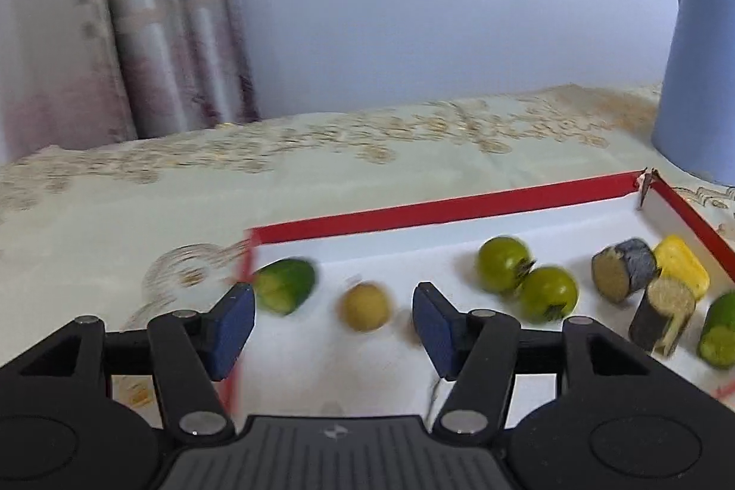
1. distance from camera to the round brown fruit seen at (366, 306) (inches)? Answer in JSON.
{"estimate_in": 9.3}
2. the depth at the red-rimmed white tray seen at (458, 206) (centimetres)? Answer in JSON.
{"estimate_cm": 30.2}
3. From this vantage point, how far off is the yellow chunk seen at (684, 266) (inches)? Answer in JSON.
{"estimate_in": 8.5}
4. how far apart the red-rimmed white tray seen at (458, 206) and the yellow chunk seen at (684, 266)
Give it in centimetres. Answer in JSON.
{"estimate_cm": 16.6}
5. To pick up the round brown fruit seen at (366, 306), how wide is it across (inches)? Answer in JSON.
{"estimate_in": 1.2}
